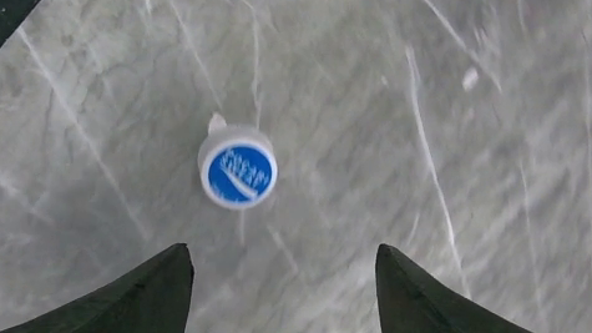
[request] How far is it, along the gripper's heading, from the fingertips to the blue round plastic screw cap at (x=238, y=170)? Answer in cm. No need to be exact.
[reply] about 4 cm
[request] how far left-right is the blue round plastic screw cap at (x=238, y=170) relative to the hand
Answer in cm. No need to be exact.
[reply] 2 cm to the left
